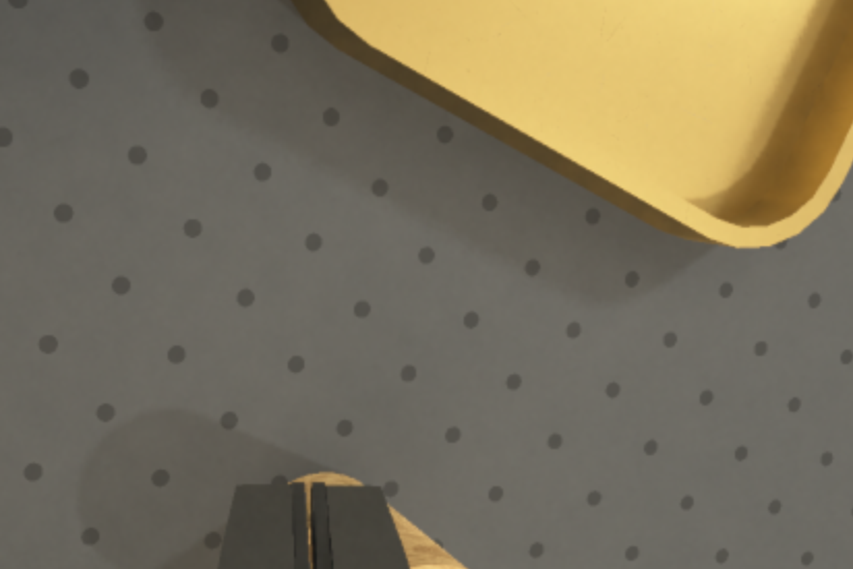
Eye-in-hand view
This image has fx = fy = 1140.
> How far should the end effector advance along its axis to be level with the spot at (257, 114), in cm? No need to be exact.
11 centimetres ahead.
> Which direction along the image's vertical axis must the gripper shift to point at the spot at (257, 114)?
Move up in the image.
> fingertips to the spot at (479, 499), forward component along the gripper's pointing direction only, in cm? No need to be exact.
10 centimetres ahead.
